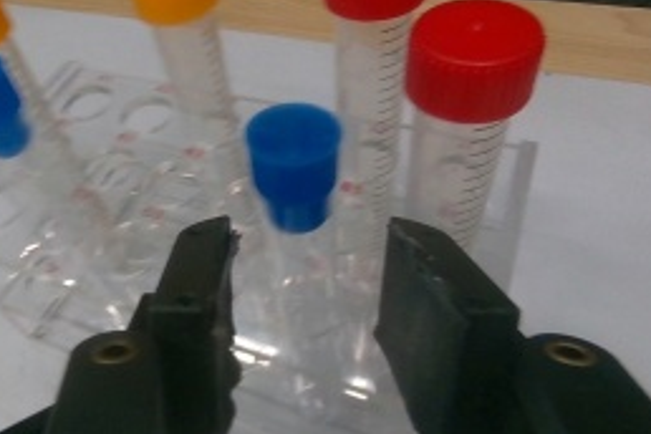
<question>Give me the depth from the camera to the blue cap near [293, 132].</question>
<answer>89 millimeters.</answer>
